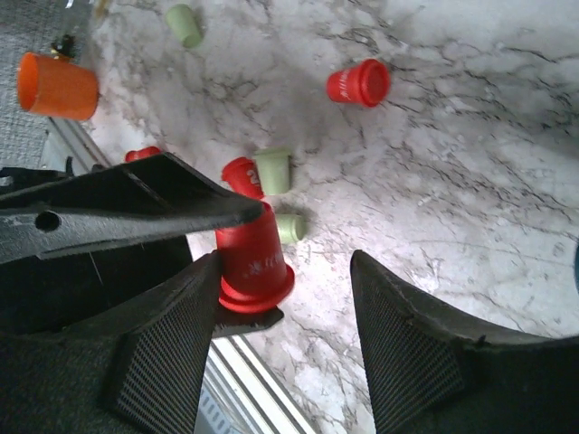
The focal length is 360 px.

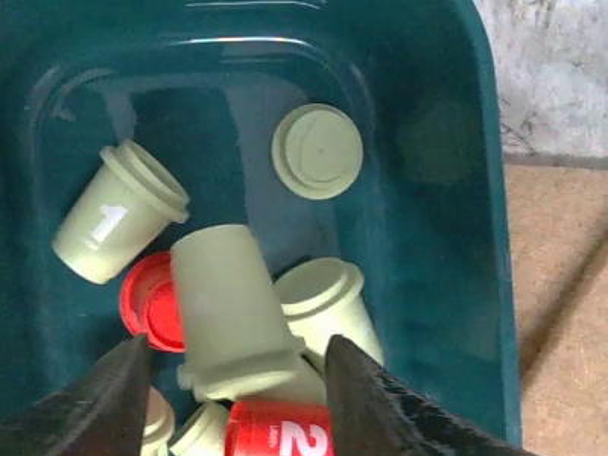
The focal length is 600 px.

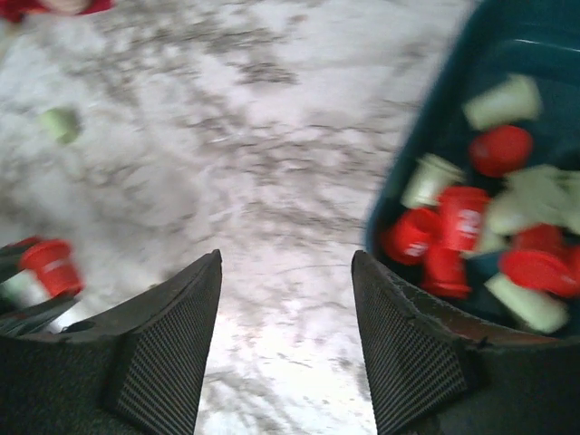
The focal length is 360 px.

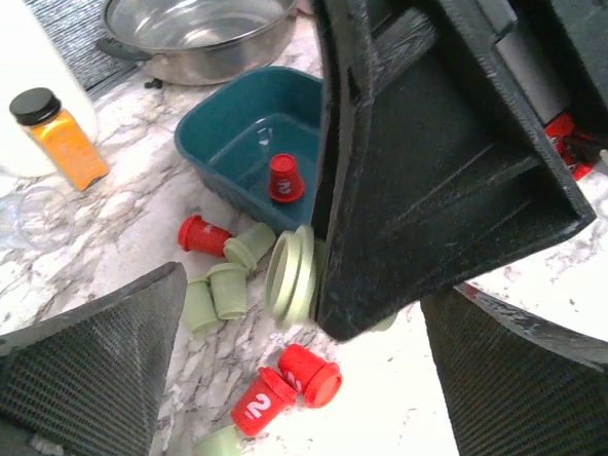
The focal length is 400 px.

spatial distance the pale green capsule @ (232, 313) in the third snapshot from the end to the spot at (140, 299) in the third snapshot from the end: 0.06 m
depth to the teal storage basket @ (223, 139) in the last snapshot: 0.46 m
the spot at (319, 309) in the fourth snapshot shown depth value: 0.13 m
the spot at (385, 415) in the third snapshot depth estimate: 0.10 m
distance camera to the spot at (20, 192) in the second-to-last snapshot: 0.50 m
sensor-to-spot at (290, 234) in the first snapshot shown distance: 0.32 m
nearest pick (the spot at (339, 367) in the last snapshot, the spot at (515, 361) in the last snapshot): the spot at (515, 361) in the last snapshot
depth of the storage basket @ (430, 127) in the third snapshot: 0.27 m
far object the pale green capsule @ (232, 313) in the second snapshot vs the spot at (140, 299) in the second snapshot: the spot at (140, 299) in the second snapshot
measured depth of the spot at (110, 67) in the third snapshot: 0.45 m
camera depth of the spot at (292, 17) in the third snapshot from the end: 0.22 m
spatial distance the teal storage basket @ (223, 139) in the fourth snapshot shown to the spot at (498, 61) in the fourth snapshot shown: 0.40 m
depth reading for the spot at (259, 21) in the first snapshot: 0.36 m
